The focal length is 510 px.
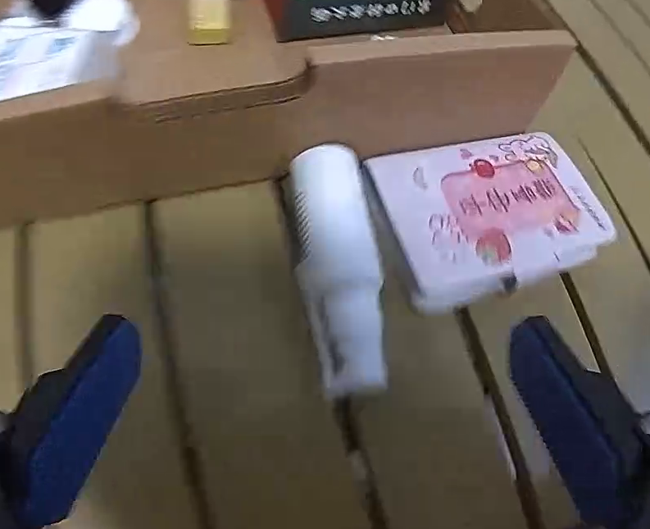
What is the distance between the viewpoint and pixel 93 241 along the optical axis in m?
0.197

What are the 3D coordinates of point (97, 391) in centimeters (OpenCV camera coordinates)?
(-4.4, 2.6, 9.1)

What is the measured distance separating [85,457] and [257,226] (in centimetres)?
13.8

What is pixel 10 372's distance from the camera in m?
0.169

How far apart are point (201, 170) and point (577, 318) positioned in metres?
0.178

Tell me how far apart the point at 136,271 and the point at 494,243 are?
0.145 metres

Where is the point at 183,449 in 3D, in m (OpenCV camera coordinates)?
(-0.050, 0.068, 0.170)

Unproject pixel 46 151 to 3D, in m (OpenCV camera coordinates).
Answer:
(-0.100, -0.037, 0.157)

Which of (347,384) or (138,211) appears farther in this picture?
(138,211)

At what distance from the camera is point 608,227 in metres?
0.207

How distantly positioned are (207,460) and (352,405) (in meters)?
0.057

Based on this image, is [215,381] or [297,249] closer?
[215,381]

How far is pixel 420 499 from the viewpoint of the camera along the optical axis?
173 millimetres

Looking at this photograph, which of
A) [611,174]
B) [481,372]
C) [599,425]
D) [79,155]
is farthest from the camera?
[611,174]

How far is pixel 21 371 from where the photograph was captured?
6.68 inches

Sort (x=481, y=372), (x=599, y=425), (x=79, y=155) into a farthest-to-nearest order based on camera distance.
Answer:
(x=481, y=372) > (x=79, y=155) > (x=599, y=425)

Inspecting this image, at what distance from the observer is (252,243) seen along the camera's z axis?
207mm

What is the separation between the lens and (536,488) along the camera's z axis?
17.8 centimetres

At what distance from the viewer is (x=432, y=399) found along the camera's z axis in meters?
0.190

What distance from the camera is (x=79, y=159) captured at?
168 mm

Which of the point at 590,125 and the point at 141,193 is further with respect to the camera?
the point at 590,125

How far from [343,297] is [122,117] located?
0.099 meters

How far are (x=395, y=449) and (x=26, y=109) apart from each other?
175 mm
